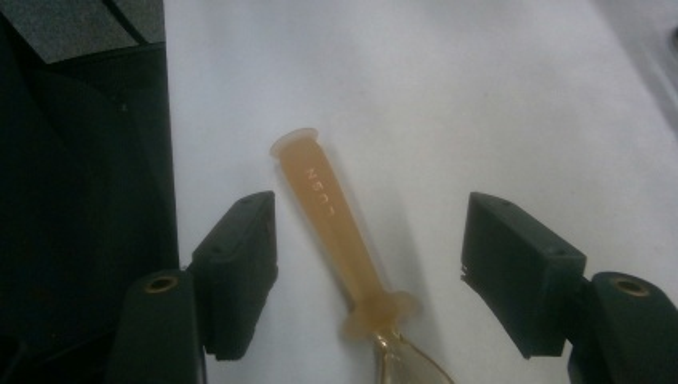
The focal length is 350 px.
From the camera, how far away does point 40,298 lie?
145 mm

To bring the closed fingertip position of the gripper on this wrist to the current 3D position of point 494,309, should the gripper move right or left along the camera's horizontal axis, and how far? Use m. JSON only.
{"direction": "right", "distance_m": 0.029}

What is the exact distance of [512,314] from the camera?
7.7cm

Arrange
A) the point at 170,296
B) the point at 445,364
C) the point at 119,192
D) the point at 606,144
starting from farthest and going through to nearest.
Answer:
the point at 119,192
the point at 606,144
the point at 445,364
the point at 170,296

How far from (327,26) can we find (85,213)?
0.151 metres

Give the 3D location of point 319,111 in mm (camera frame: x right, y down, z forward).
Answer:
(-9, -36, 157)

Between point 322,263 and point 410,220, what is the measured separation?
4.0 cm

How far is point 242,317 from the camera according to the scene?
72 millimetres

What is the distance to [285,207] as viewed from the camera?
0.144 m

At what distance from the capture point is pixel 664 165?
14.8 centimetres

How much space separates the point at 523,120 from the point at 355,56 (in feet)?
0.270

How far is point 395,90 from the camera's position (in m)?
0.160

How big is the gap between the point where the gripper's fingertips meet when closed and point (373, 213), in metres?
0.031

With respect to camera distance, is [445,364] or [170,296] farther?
[445,364]

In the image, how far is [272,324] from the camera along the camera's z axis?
131mm

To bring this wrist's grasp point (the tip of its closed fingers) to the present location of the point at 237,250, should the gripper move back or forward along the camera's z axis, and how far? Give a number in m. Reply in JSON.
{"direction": "back", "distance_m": 0.041}

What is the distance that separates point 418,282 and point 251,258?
0.078m

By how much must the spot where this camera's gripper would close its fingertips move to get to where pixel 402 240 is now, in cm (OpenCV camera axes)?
(1.7, 1.3, 2.7)

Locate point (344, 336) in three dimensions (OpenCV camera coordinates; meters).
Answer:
(0.002, 0.054, 0.129)

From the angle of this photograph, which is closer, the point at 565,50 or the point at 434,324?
the point at 434,324

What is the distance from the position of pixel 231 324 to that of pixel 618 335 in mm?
68

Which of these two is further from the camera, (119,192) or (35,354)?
(119,192)

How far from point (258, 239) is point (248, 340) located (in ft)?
0.075

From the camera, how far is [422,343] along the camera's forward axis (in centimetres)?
12.9

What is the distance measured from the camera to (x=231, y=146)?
153 mm

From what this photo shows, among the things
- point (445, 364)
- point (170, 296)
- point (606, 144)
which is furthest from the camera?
point (606, 144)

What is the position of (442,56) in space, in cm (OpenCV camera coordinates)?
(4.9, -6.4, 16.5)
